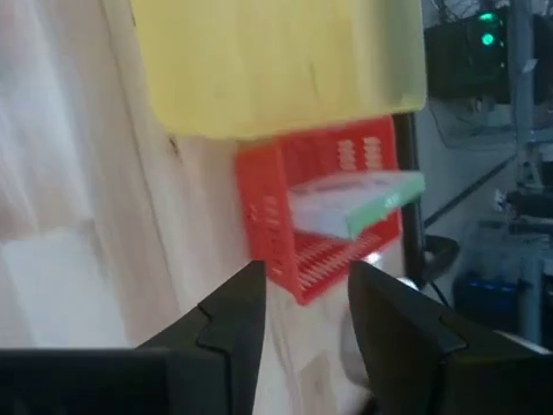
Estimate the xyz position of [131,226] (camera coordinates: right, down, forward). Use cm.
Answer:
(-8.4, 1.1, 21.6)

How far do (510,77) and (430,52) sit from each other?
0.541m

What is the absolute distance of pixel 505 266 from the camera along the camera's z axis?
3161 mm

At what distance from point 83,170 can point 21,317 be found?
0.256 ft

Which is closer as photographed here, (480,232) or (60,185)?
(60,185)

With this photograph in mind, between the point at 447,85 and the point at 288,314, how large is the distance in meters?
2.726

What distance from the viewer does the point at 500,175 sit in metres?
3.551

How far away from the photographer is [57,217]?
0.614 ft

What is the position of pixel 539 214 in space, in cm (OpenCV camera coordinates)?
(226.5, 6.5, 321.6)

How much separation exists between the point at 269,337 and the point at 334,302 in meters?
0.095

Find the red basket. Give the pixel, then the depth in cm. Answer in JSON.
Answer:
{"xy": [307, 247], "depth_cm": 31.4}

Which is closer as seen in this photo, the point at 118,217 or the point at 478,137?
the point at 118,217

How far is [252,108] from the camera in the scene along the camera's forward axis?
281 millimetres

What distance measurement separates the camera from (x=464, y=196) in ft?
10.642

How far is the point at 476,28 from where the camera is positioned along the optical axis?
95.13 inches

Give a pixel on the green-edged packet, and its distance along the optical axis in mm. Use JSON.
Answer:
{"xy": [351, 202], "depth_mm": 243}

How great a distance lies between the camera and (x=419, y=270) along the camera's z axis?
47.9cm

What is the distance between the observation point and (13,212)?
173 mm

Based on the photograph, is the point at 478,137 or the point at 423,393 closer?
the point at 423,393
